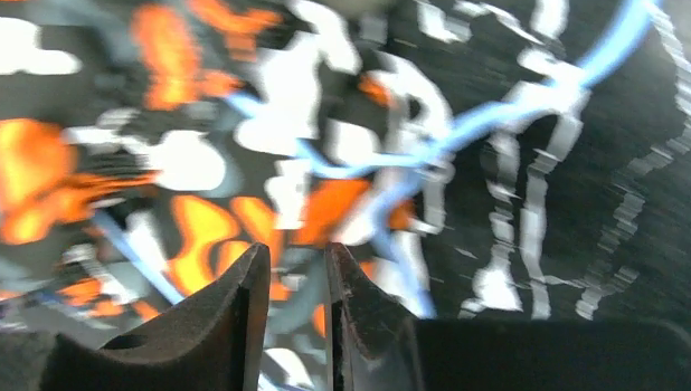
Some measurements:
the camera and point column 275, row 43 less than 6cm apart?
no
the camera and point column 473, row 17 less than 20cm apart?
yes
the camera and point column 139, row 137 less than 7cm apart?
no
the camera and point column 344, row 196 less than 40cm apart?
yes
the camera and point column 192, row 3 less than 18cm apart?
yes
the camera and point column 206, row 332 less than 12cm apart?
yes
